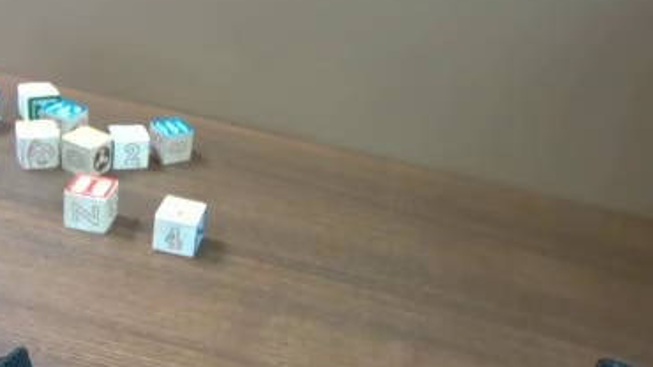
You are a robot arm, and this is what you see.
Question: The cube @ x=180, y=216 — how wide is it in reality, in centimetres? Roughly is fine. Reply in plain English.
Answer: I'd estimate 4 cm.

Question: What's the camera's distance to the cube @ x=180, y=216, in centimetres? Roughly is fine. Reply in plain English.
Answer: It's 40 cm away.

